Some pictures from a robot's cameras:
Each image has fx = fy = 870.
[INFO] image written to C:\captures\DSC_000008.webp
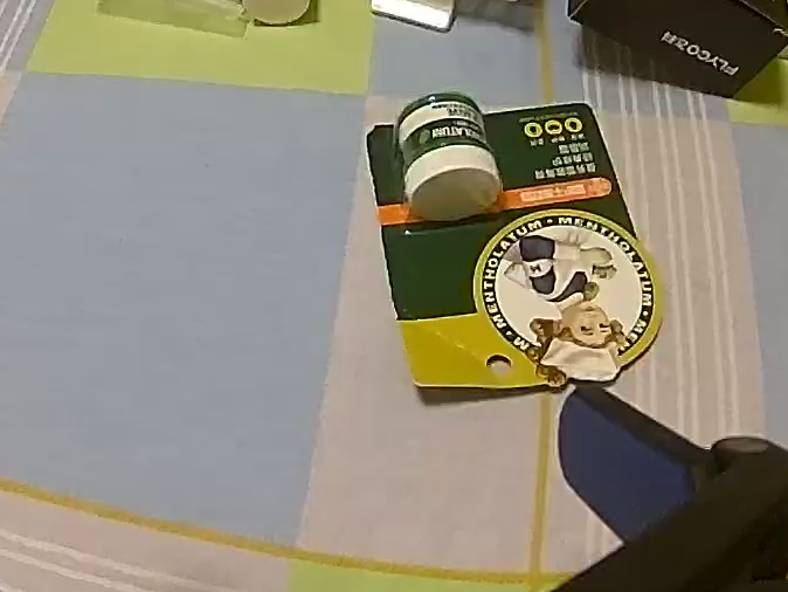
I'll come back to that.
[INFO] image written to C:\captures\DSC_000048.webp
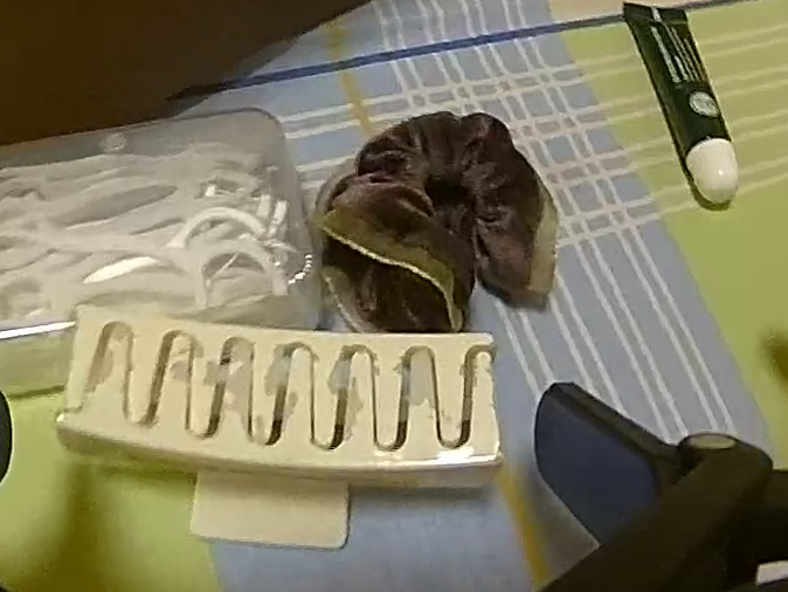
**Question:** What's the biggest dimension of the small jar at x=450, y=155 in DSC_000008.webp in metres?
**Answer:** I make the small jar at x=450, y=155 in DSC_000008.webp about 0.044 m.

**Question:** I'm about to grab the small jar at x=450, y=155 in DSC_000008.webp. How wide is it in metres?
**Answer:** About 0.030 m across.

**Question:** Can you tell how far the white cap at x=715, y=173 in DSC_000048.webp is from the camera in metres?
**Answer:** 0.233 m or so.

